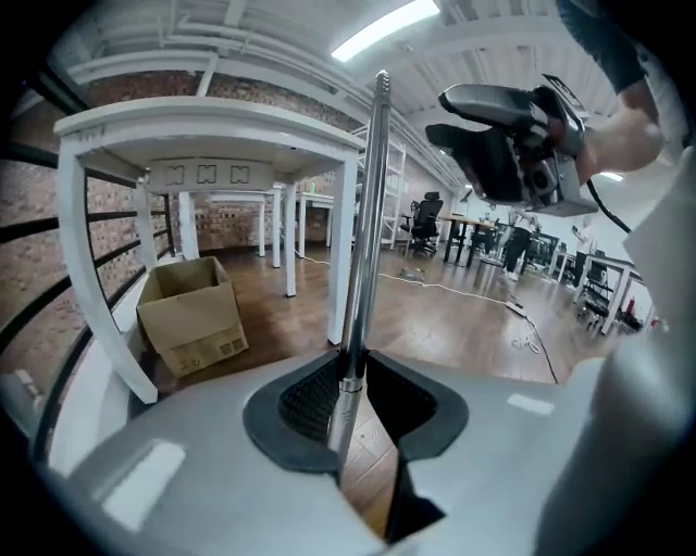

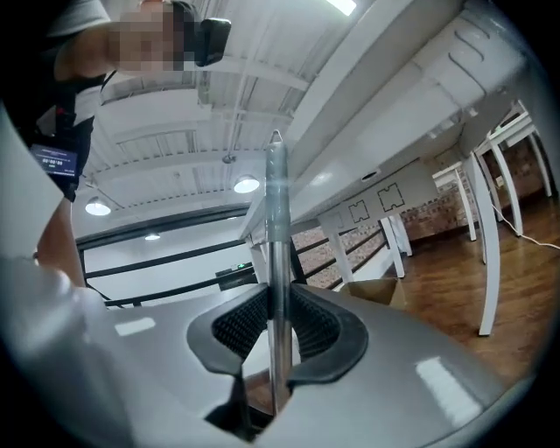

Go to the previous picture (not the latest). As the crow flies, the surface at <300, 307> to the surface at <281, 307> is 0.11 meters.
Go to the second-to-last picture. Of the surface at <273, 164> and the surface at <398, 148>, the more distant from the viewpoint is the surface at <398, 148>.
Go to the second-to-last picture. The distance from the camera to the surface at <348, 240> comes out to 0.51 meters.
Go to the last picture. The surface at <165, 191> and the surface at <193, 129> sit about 2.41 meters from each other.
